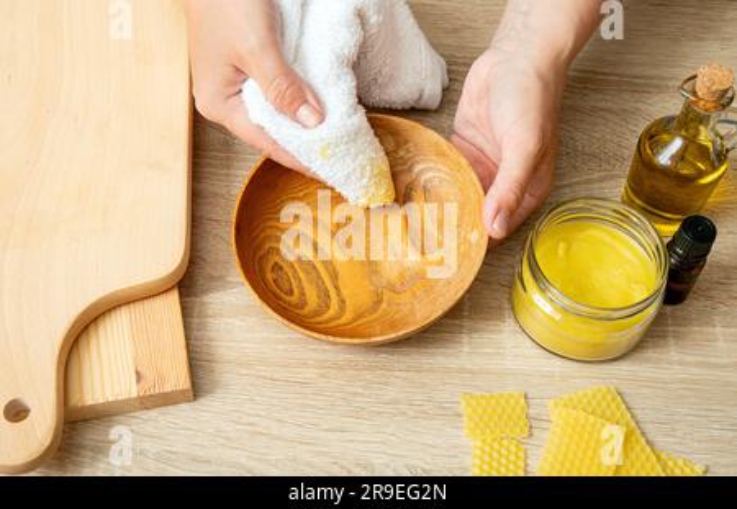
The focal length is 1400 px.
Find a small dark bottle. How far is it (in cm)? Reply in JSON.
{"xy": [688, 256], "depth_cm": 77.8}
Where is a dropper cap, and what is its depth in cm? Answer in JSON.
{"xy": [693, 238], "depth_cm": 76.5}
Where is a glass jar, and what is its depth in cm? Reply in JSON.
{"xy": [577, 315], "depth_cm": 76.5}
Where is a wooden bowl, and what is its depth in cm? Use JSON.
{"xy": [357, 272], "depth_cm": 81.2}
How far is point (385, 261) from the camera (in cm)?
81.6
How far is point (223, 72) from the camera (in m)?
0.82
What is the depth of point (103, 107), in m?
0.86
